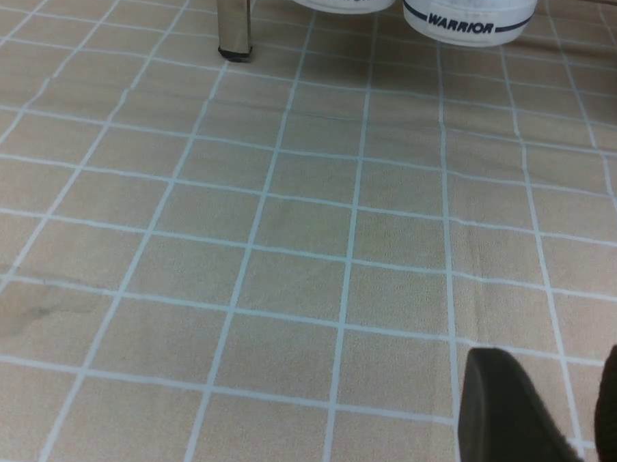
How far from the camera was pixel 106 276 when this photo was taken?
0.901 feet

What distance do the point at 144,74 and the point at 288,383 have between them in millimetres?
240

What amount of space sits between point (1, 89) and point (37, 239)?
0.132 meters

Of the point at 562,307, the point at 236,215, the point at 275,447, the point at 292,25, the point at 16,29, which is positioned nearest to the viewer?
the point at 275,447

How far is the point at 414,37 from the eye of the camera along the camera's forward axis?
1.518 feet

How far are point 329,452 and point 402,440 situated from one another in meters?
0.028

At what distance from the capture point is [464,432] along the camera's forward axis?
0.110 metres

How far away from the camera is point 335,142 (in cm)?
36.1

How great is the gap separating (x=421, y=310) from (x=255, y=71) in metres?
0.212

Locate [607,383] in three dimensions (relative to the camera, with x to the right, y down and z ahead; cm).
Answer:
(5.5, 2.8, 11.3)

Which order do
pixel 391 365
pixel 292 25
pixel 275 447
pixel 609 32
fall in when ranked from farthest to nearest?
pixel 609 32
pixel 292 25
pixel 391 365
pixel 275 447

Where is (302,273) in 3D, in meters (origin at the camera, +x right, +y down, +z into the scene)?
(-0.003, 0.020, 0.285)

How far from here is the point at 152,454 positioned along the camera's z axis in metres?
0.218

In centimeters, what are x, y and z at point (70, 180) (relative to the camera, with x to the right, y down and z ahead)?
(-12.1, -2.6, 31.7)

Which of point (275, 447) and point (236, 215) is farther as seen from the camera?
point (236, 215)

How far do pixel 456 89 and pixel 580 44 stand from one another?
0.448 feet

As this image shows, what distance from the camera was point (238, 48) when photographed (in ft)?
1.336

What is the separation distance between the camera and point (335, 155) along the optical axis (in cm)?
35.2

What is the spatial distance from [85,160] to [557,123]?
0.941 ft

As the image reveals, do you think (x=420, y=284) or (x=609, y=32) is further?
(x=609, y=32)

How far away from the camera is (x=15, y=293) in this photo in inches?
10.41

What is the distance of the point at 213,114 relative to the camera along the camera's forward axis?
370 mm
